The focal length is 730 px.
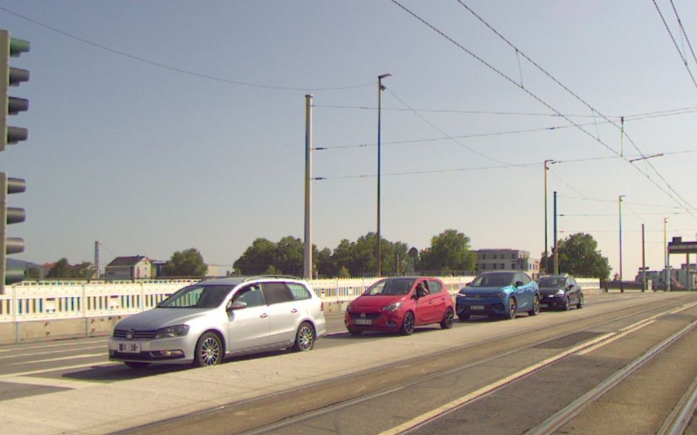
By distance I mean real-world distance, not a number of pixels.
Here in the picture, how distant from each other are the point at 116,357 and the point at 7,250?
4.71m

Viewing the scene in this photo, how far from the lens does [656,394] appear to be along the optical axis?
8214mm

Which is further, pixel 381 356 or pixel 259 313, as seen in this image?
pixel 259 313

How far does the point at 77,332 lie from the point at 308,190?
16.2 m

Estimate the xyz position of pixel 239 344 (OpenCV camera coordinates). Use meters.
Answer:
(-1.85, 2.07, 12.30)

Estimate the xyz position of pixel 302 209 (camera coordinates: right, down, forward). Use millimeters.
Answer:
(-2153, -367, 34504)

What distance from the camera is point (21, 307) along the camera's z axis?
62.3 ft

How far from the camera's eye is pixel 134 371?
1126 cm

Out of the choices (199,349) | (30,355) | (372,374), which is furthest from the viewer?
(30,355)

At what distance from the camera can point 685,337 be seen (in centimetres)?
1460

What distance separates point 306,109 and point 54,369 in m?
24.5

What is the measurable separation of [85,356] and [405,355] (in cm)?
637

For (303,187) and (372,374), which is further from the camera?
(303,187)

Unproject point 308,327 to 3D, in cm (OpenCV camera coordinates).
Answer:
(-78, 209, 1423)

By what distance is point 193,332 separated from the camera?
11240 millimetres

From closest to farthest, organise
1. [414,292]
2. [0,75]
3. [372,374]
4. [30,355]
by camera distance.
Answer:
[0,75]
[372,374]
[30,355]
[414,292]

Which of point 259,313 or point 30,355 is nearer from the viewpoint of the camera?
point 259,313

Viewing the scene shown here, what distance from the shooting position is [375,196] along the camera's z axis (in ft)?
134

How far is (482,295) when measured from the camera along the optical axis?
23752 mm

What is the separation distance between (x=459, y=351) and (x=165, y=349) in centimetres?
492

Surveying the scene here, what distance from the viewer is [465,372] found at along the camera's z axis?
400 inches

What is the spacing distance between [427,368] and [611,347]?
4255mm

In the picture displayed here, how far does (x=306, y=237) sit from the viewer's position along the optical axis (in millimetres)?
34472
